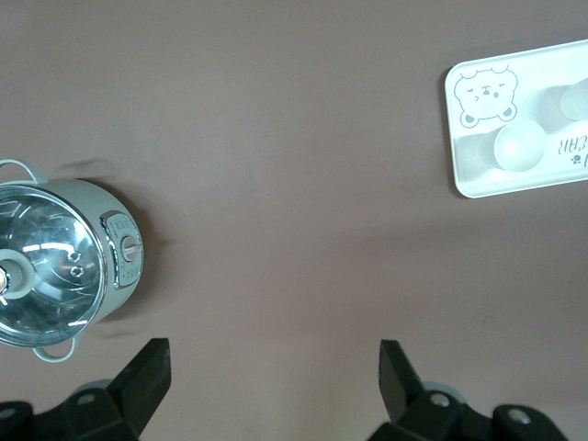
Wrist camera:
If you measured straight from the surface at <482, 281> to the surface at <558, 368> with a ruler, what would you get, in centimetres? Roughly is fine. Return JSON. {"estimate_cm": 22}
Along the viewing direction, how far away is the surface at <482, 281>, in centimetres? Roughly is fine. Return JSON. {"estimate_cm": 63}
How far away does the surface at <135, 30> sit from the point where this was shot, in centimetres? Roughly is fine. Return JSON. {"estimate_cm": 58}
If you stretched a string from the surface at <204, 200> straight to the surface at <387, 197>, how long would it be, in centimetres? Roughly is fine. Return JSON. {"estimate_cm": 32}
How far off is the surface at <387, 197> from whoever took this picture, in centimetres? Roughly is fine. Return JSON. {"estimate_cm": 61}
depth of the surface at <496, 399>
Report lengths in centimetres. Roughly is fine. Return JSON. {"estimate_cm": 66}
